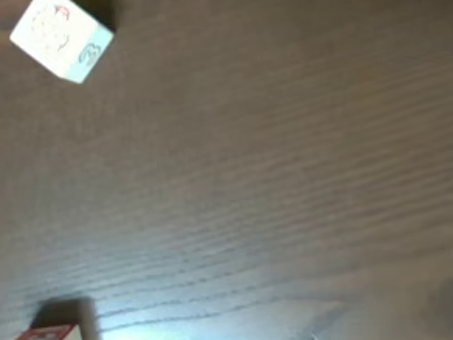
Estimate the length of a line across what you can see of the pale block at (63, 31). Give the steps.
True size ≈ 2.9 cm
Opposite edges: (41, 62), (79, 10)
Size in the image = √((79 − 41)² + (62 − 10)²) = 64 px
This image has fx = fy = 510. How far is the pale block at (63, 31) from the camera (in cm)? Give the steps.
Depth = focal length × true size ÷ size in the image = 510 × 2.9 ÷ 64 = 23.1 cm
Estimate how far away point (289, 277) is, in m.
0.274
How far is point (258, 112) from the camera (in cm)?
26.0
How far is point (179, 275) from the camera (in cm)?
27.4
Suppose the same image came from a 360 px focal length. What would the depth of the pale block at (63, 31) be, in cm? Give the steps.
Depth = focal length × true size ÷ size in the image = 360 × 2.9 ÷ 64 = 16.3 cm
